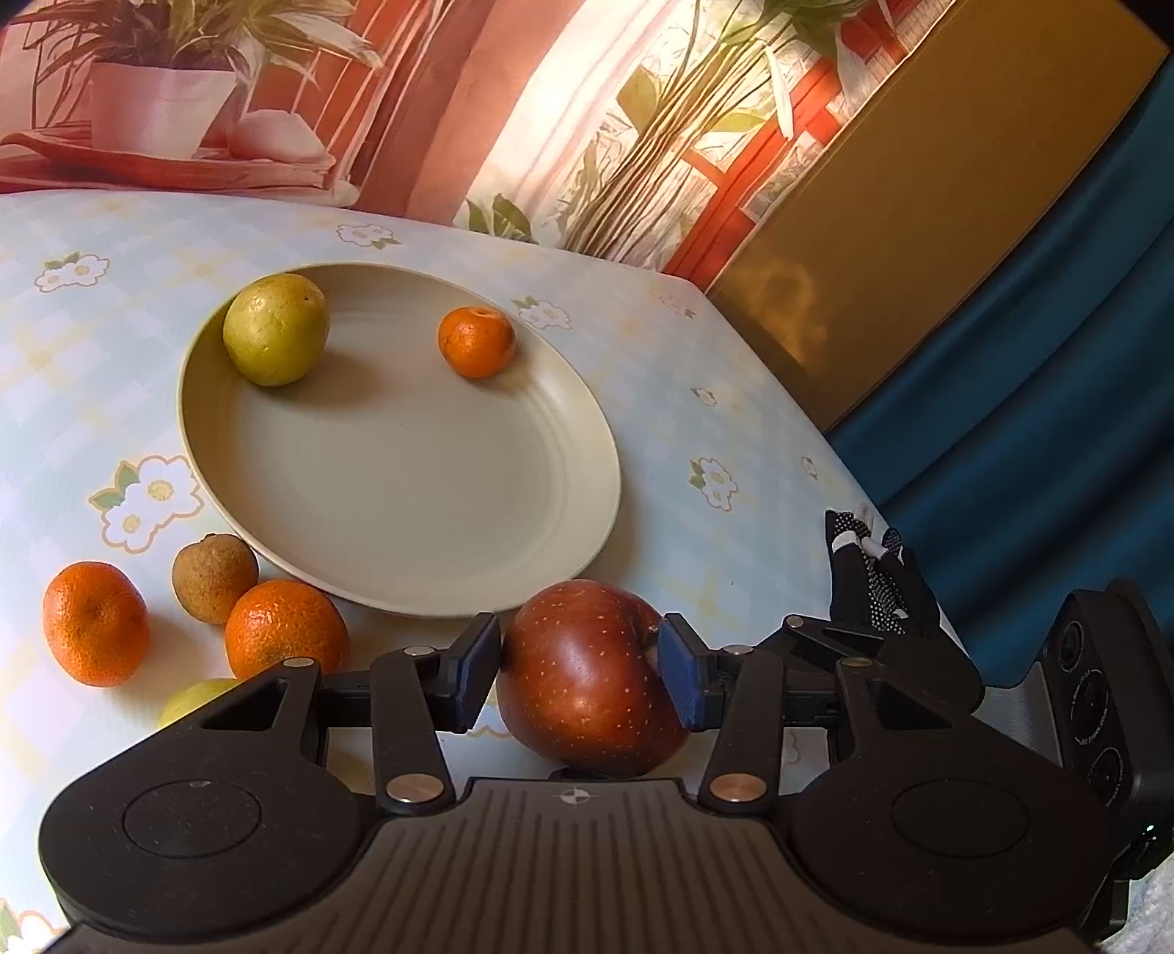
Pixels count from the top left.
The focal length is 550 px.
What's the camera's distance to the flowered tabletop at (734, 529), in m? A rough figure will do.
about 0.32 m
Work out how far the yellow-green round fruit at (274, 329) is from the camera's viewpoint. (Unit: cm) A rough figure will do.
about 18 cm
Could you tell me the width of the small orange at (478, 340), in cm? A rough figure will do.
about 4 cm
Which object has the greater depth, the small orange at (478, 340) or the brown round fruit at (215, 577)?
the small orange
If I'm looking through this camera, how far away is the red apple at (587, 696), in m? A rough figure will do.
about 0.13 m
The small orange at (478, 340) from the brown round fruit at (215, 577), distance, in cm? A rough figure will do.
about 17 cm
